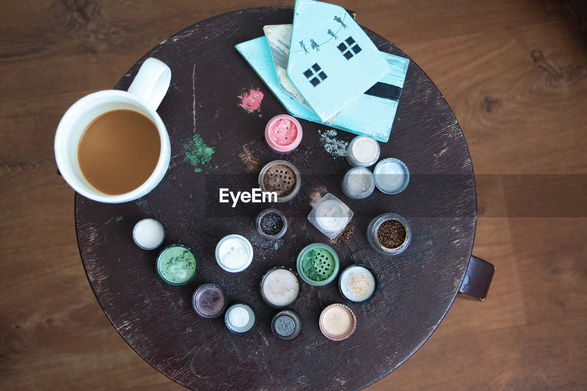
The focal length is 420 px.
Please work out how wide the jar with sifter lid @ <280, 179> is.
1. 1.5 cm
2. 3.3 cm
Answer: 2
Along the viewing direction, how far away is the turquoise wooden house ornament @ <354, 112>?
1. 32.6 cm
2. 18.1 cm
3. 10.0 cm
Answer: 1
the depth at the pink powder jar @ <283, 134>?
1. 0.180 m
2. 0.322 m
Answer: 2
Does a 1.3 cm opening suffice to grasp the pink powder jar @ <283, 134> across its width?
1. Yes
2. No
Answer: 2
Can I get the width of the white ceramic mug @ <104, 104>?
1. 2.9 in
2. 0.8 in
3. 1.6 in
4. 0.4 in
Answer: 1
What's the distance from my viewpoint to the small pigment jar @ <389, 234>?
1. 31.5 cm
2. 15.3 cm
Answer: 1
